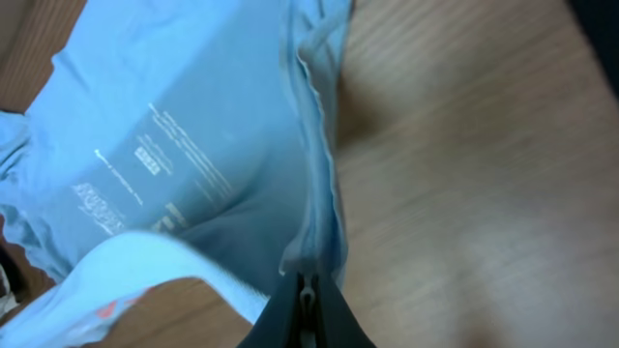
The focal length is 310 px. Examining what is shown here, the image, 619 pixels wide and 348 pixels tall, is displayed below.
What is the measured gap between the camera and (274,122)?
1.103 ft

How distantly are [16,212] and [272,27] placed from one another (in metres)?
0.551

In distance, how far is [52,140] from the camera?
45.2 centimetres

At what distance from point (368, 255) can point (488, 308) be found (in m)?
0.134

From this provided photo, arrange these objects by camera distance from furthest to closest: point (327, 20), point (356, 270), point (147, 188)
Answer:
point (147, 188) > point (356, 270) > point (327, 20)

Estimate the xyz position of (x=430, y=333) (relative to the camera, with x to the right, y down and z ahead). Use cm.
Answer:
(14.1, 18.3, 35.4)

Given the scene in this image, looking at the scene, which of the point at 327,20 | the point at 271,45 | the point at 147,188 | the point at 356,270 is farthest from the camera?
the point at 147,188

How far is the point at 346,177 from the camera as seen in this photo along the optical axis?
0.331 m

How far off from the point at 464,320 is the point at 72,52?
56.6cm

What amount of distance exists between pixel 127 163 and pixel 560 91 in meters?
0.482

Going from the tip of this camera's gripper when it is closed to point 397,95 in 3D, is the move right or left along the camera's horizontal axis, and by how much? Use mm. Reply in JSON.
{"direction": "right", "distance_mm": 85}

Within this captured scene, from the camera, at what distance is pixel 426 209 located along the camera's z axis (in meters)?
0.314

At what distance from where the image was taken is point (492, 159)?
28.2cm

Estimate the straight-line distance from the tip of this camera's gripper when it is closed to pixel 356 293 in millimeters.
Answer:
300

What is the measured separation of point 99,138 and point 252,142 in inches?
9.22

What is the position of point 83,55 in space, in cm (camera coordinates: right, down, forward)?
(-28.0, -14.7, 39.0)

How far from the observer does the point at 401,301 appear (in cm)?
35.3

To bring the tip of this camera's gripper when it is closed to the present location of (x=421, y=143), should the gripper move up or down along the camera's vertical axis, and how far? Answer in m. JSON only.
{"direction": "up", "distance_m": 0.063}

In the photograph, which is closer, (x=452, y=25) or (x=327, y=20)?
(x=452, y=25)

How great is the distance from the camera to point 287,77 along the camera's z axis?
0.312m

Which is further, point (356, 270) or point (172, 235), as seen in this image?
point (172, 235)

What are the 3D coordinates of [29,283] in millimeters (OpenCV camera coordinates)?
(-520, 208, 583)

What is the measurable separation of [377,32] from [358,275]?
25.7cm

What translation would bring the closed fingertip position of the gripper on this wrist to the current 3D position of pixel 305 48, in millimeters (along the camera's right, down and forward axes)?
(-1, -150, 195)

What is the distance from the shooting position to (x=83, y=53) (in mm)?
389

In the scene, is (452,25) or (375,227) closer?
(452,25)

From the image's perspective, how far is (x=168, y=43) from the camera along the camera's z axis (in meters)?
0.348
